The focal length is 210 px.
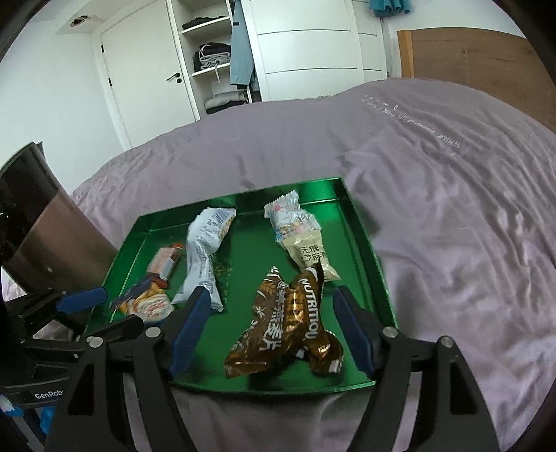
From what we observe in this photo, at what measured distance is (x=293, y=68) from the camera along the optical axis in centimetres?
109.1

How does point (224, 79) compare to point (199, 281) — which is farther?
point (224, 79)

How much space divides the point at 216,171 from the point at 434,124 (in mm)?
505

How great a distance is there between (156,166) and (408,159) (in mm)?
593

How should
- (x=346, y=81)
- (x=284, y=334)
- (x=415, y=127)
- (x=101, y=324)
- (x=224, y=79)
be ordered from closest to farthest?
1. (x=284, y=334)
2. (x=101, y=324)
3. (x=415, y=127)
4. (x=346, y=81)
5. (x=224, y=79)

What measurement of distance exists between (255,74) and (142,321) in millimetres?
1514

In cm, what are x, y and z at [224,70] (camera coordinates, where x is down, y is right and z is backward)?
(-121.2, -35.0, -122.5)

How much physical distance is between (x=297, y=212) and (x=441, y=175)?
0.243 meters

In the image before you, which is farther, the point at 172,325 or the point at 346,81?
the point at 346,81

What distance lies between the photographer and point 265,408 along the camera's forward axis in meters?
0.110

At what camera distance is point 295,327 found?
11.7 cm

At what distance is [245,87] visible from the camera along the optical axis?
119.4 centimetres

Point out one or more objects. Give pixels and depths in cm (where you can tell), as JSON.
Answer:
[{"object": "white wardrobe", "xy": [306, 42]}, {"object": "beige packet", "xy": [309, 250], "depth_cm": 19.4}, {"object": "white-blue packet", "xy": [288, 216], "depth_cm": 23.5}, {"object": "bedspread", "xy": [452, 209], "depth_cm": 20.3}]

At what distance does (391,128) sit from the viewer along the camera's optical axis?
41.5cm

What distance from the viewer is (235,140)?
49.2 cm

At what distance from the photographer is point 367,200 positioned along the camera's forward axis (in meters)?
0.232

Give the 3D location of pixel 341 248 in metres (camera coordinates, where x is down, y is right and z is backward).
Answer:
(0.014, 0.071, -0.211)

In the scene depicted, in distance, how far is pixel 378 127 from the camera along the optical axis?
426 mm
